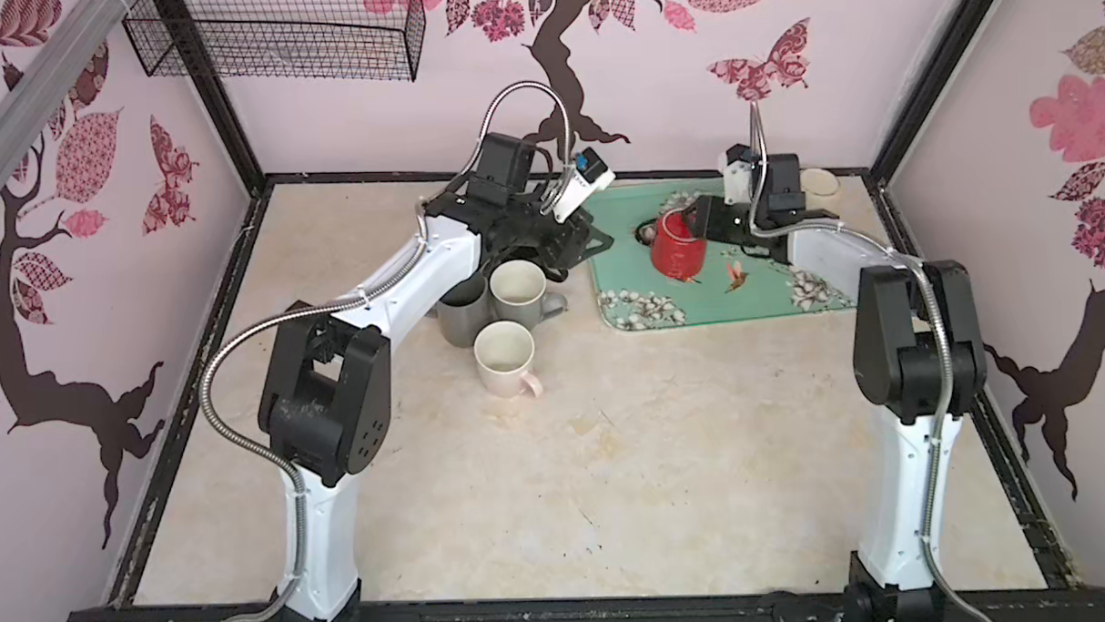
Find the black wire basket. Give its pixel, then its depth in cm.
(366, 21), 81.3 cm
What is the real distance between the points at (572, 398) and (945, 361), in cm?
52.6
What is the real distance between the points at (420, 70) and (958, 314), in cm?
70.3
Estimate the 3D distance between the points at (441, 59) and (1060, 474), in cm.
106.5
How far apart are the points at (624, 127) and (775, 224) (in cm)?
46.1
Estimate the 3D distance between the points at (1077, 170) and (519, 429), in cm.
80.0
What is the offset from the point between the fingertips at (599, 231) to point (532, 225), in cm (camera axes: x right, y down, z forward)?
-8.9, -0.7, -11.1
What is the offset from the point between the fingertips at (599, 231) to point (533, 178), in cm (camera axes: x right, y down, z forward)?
-8.8, -6.1, -13.1
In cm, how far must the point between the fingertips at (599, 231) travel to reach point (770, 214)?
22.3
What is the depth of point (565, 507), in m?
0.857
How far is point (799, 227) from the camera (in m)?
0.775
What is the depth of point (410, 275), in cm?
59.4
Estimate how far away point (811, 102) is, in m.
1.182
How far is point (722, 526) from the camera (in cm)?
84.4
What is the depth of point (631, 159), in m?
1.245
